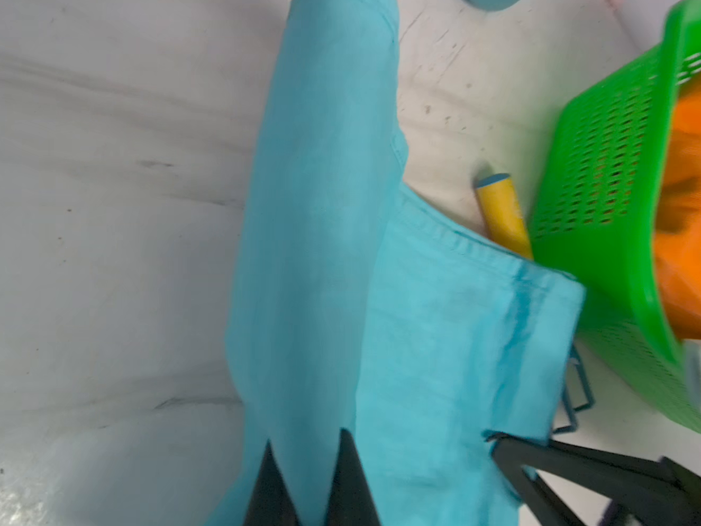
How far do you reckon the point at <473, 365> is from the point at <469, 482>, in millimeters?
Straight line: 66 millimeters.
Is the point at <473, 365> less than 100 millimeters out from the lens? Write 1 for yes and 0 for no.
0
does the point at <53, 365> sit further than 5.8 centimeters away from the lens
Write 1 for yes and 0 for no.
1
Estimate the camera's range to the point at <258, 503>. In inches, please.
It's roughly 2.6 inches from the lens.
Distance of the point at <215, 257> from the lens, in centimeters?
I'd say 17.6 centimeters.
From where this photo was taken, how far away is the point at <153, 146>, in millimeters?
It's 162 millimeters away.
